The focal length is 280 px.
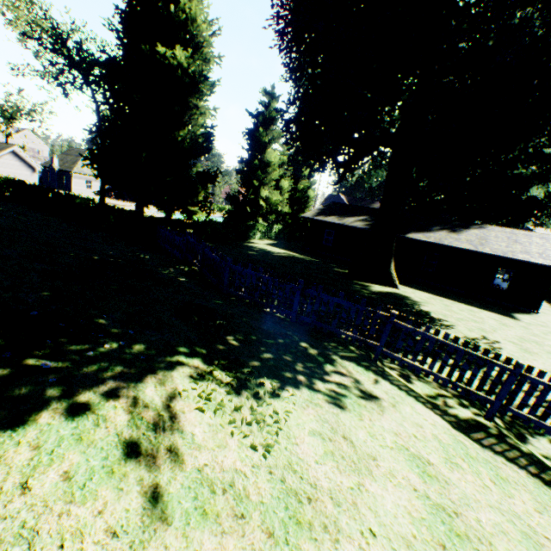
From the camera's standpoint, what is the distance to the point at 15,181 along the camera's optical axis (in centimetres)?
2903

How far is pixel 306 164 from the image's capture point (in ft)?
87.0

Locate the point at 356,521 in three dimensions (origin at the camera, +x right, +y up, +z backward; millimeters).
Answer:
(817, -2467, -2766)

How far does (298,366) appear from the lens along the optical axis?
17.9ft

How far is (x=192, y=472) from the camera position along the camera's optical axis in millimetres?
2734

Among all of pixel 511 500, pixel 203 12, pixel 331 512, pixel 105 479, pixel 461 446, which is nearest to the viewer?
pixel 105 479

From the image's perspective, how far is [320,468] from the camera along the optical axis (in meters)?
3.25

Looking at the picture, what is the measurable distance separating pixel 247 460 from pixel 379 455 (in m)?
1.98

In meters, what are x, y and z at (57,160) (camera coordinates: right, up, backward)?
(-37.65, 19.83, -47.53)

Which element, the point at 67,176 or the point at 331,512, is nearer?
the point at 331,512

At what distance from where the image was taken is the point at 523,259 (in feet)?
62.8

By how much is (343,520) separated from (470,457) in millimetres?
3274

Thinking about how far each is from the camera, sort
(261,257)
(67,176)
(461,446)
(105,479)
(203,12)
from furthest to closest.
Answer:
(67,176), (203,12), (261,257), (461,446), (105,479)

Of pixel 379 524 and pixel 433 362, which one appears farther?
pixel 433 362

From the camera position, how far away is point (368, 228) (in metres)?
25.6

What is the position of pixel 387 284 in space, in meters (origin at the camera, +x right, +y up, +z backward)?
(8.11, -0.65, -19.89)

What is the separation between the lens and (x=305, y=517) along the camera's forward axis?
105 inches

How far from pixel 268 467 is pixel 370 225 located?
25998mm

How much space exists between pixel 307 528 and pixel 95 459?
2.07 meters

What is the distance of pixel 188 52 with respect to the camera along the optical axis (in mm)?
26141

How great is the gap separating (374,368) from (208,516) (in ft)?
16.5

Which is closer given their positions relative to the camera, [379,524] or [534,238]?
[379,524]

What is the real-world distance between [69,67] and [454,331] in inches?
1357
